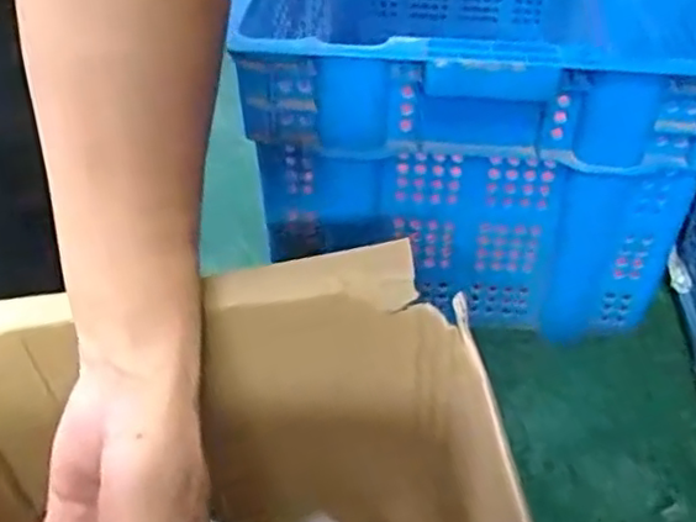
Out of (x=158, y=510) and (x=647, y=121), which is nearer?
(x=158, y=510)

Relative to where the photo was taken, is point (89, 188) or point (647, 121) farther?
point (647, 121)

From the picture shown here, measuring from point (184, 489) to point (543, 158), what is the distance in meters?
0.388

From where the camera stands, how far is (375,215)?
648mm

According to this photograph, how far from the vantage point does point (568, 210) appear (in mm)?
637

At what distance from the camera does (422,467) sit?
50.0cm

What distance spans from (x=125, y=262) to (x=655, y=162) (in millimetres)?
427

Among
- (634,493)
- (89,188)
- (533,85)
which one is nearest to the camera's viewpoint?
(89,188)

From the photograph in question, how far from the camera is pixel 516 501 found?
30.0 cm

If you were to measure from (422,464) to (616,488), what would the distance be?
0.206m

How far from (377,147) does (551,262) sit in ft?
0.662

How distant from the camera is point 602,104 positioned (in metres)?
0.556

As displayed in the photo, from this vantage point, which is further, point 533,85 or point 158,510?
point 533,85

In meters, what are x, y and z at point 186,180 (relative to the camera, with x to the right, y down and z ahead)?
(-0.070, -0.036, 0.325)

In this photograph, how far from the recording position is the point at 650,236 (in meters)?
0.645

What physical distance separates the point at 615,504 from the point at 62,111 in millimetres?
507

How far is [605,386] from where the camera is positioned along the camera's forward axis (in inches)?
26.68

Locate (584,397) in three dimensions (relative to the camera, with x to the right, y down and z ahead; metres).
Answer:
(0.207, 0.117, 0.670)

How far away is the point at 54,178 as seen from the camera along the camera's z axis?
0.326 metres

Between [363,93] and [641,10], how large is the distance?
0.528 meters

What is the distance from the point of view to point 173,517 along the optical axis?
1.073 ft

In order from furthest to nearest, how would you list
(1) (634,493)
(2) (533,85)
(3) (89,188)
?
(1) (634,493)
(2) (533,85)
(3) (89,188)

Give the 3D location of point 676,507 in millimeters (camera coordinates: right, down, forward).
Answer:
(256, 190, 605)
